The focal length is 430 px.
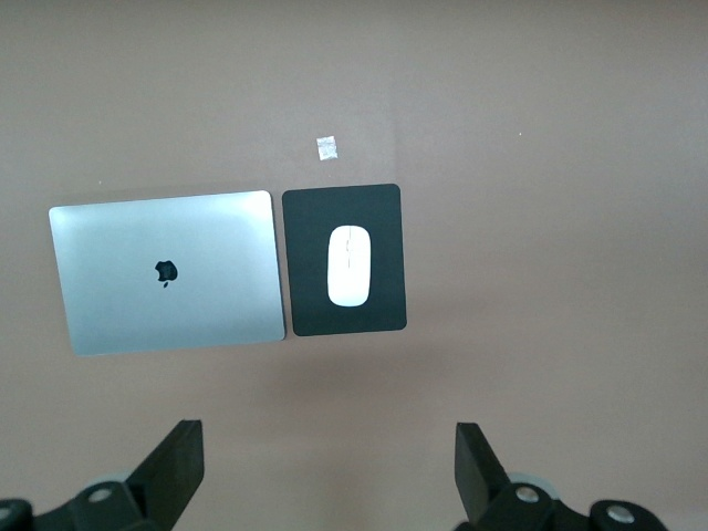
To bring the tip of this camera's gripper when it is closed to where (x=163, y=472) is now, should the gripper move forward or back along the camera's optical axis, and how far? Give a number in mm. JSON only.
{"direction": "back", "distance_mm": 44}

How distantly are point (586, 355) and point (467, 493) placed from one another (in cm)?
58.4

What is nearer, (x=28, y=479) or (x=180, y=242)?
(x=180, y=242)

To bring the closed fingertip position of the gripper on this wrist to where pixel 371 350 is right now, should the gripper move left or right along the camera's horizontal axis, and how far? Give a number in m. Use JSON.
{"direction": "right", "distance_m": 0.030}

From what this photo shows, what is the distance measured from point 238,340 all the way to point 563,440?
0.51m

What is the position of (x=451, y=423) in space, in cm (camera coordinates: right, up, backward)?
(14.1, -22.8, -63.8)

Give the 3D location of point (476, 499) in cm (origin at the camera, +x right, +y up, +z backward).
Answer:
(3.4, -6.5, -12.1)

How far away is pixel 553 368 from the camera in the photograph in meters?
0.63

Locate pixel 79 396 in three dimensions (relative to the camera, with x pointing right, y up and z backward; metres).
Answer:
(-0.407, -0.185, -0.621)

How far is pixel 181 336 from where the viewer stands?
1.993 ft

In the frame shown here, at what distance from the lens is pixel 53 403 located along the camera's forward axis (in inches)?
24.48

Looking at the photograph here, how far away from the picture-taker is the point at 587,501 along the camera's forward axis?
25.98 inches

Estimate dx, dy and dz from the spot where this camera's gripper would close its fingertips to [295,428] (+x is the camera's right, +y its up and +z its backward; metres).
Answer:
(-0.081, -0.173, -0.470)

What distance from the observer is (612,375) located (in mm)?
632

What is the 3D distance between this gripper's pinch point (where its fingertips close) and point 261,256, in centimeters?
45.2

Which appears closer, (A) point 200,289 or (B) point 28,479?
(A) point 200,289

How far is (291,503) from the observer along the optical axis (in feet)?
2.14

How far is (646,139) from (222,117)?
1.898 ft

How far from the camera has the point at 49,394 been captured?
0.62 meters

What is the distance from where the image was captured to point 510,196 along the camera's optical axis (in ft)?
1.94

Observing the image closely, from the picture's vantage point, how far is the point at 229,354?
61.6 cm

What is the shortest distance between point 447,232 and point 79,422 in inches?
23.77

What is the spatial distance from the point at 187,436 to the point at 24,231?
2.011 ft

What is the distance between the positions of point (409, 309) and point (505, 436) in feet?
0.81

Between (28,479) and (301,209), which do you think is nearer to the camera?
(301,209)
